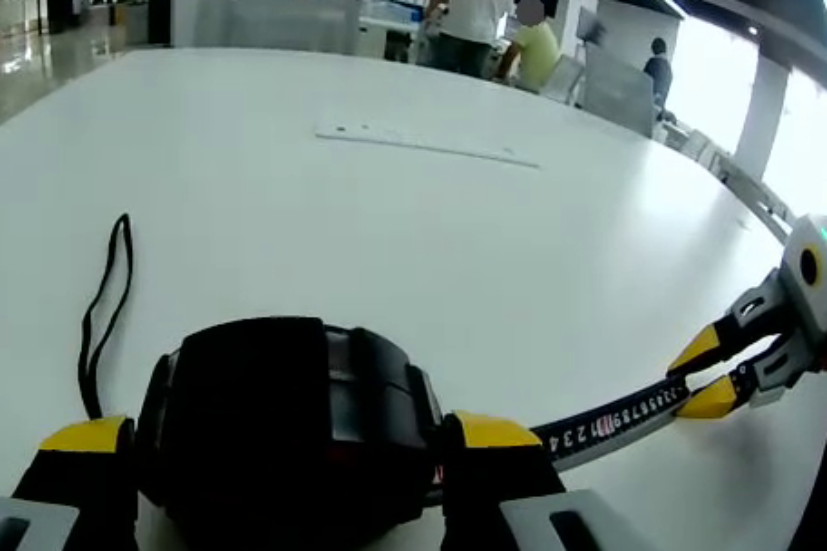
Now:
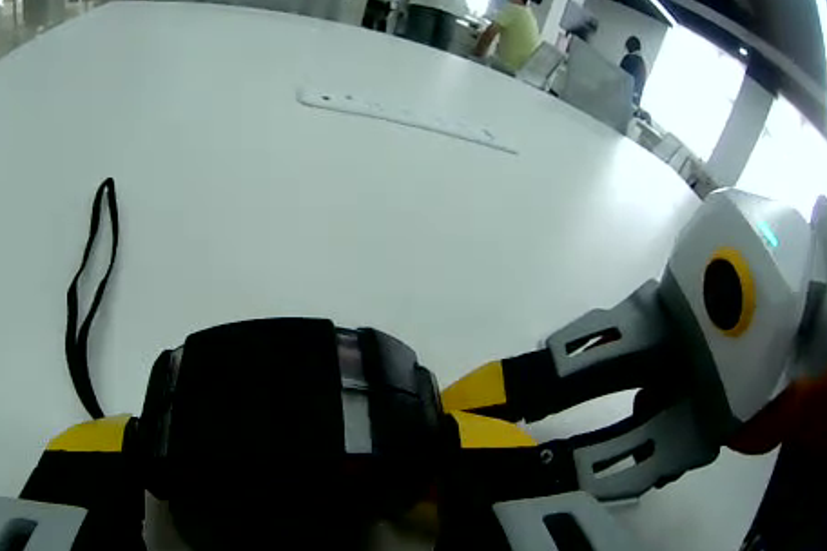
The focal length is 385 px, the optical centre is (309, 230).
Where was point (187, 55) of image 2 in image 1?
[206, 97]
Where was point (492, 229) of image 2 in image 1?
[517, 243]
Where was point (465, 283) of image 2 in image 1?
[489, 299]
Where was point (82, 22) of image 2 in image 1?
[106, 71]
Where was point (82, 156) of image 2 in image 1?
[102, 196]
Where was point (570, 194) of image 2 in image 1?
[598, 202]
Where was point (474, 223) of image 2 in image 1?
[497, 239]
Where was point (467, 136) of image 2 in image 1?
[488, 154]
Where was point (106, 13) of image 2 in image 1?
[129, 61]
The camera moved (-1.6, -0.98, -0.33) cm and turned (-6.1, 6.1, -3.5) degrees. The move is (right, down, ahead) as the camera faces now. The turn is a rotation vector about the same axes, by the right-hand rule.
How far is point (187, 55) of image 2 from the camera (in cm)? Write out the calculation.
Match in image 1: (206, 97)
Lens distortion: too large to triangulate
Depth ≈ 45.6 cm
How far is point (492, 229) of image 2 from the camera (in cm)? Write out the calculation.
Match in image 1: (517, 243)
Lens distortion: too large to triangulate
Depth ≈ 29.2 cm
